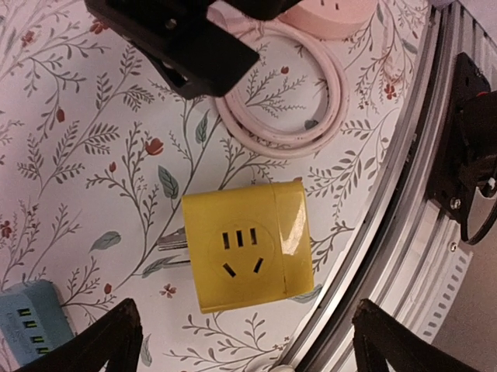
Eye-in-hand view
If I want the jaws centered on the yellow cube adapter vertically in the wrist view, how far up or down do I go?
0.013 m up
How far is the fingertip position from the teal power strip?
0.155 m
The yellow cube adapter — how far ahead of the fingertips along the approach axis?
0.035 m
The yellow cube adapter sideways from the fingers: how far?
0.001 m right
